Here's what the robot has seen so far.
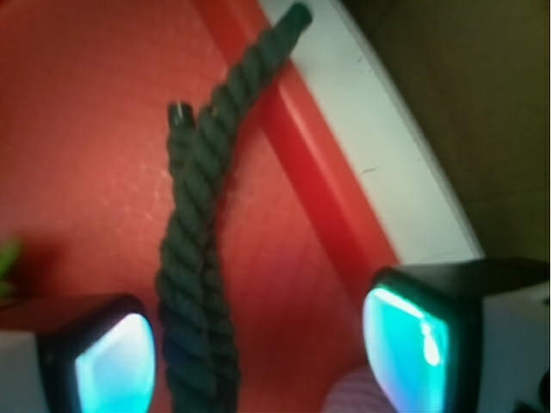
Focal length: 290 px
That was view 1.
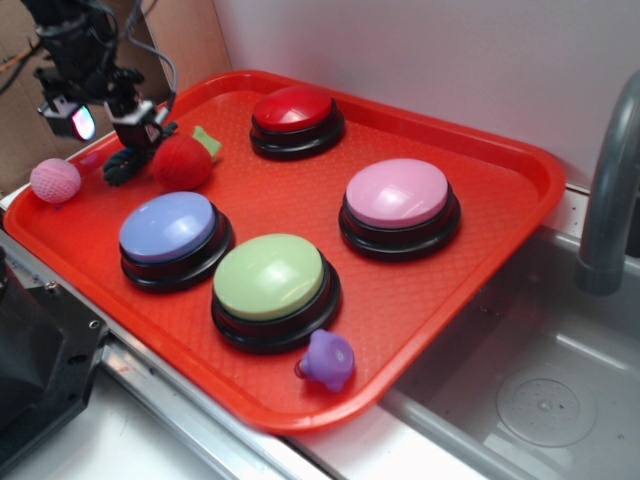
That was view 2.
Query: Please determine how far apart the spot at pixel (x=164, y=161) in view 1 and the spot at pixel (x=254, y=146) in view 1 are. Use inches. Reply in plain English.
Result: The distance from the spot at pixel (x=164, y=161) in view 1 to the spot at pixel (x=254, y=146) in view 1 is 1.3 in.
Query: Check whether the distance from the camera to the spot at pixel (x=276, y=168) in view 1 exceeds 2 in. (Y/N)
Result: Y
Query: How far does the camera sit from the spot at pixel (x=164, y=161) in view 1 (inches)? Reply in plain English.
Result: The scene depth at the spot at pixel (x=164, y=161) in view 1 is 3.9 in.
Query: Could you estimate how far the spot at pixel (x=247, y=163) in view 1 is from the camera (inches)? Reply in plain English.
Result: The spot at pixel (x=247, y=163) in view 1 lies at roughly 3.9 in from the camera.
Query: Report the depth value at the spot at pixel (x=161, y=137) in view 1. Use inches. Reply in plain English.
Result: The image puts the spot at pixel (x=161, y=137) in view 1 at a depth of 3.9 in.
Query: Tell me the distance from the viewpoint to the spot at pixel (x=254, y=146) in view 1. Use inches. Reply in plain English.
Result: The range from the camera to the spot at pixel (x=254, y=146) in view 1 is 3.9 in.
